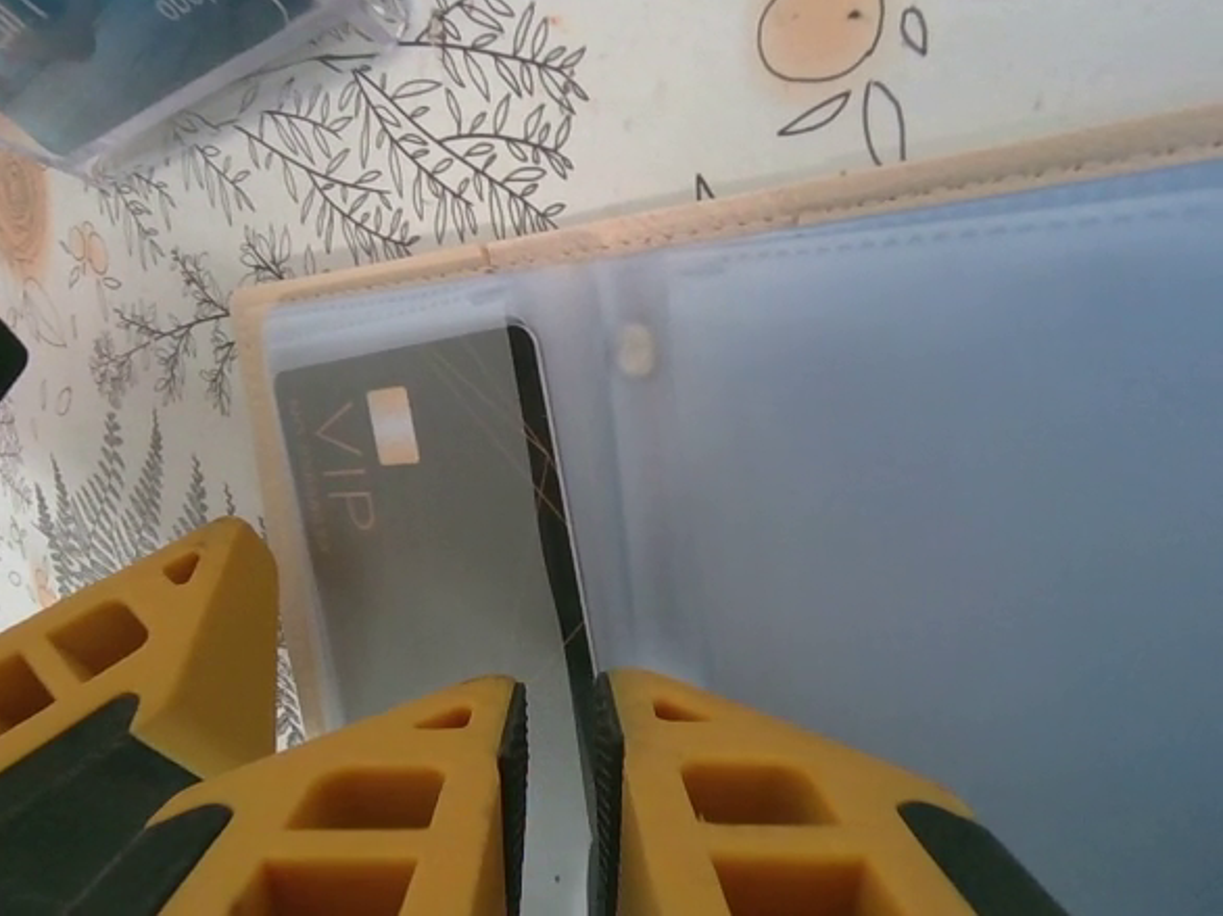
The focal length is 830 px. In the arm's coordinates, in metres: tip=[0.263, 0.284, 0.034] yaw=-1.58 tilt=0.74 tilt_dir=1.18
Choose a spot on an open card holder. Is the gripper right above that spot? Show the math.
Open card holder: pixel (931, 543)
Spot straight below the gripper: (643, 659)
Offset right in the image ≈ 0.033 m
Offset up in the image ≈ 0.023 m
Image right, in the arm's axes = (cos(yaw), sin(yaw)) = (cos(-1.58), sin(-1.58)) = (-0.009, -1.000)
Image up, in the arm's axes = (-sin(yaw), cos(yaw)) = (1.000, -0.009)
Move = offset right × image right + offset up × image up = 0.033 × (-0.009, -1.000) + 0.023 × (1.000, -0.009) = (0.023, -0.033) m
Goal = tip + move = (0.263, 0.284) + (0.023, -0.033) = (0.286, 0.251) m
Distance to move = √(0.023² + (-0.033)²) = 0.040 m
Lined up (within 0.02 m)? 0.040 ≥ 0.02, so no
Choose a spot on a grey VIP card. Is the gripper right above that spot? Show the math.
Grey VIP card: pixel (420, 520)
Spot straight below the gripper: (643, 659)
Offset right in the image ≈ -0.038 m
Offset up in the image ≈ 0.011 m
Image right, in the arm's axes = (cos(yaw), sin(yaw)) = (cos(-1.58), sin(-1.58)) = (-0.009, -1.000)
Image up, in the arm's axes = (-sin(yaw), cos(yaw)) = (1.000, -0.009)
Move = offset right × image right + offset up × image up = -0.038 × (-0.009, -1.000) + 0.011 × (1.000, -0.009) = (0.011, 0.038) m
Goal = tip + move = (0.263, 0.284) + (0.011, 0.038) = (0.274, 0.322) m
Distance to move = √(0.011² + 0.038²) = 0.040 m
Lined up (within 0.02 m)? 0.040 ≥ 0.02, so no
